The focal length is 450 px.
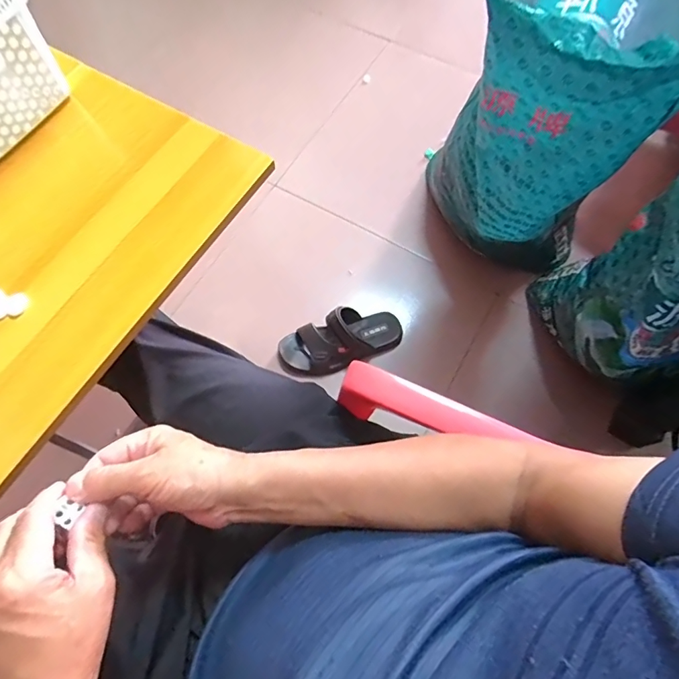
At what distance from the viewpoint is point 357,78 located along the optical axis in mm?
1246

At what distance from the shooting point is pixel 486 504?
342 millimetres

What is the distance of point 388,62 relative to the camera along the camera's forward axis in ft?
4.052

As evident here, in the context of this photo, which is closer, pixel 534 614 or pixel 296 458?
pixel 534 614

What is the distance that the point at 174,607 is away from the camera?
15.70 inches

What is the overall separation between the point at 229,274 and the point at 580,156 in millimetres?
738

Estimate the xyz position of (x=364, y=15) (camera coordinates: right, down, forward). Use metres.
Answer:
(0.076, -0.983, 1.368)

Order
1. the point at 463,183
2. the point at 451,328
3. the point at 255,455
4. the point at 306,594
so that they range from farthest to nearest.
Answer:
the point at 451,328 → the point at 463,183 → the point at 255,455 → the point at 306,594

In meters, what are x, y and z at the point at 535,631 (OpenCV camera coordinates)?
(0.090, 0.135, 0.209)

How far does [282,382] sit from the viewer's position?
0.556 metres

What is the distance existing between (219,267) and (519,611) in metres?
0.949

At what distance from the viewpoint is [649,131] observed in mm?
555

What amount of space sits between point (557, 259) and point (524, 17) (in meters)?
0.596

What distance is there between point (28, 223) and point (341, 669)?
0.523m

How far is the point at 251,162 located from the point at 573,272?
2.259ft

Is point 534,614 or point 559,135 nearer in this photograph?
point 534,614

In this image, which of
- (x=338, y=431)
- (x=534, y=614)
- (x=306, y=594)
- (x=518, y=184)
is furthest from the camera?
(x=518, y=184)

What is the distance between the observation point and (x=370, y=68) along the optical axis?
4.092 ft

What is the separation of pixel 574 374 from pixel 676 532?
0.715 m

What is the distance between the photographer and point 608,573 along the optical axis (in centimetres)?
21.6

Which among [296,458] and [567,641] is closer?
[567,641]

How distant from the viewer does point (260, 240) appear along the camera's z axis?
1042 millimetres

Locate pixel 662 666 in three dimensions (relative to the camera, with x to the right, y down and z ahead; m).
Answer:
(0.119, 0.121, 0.167)
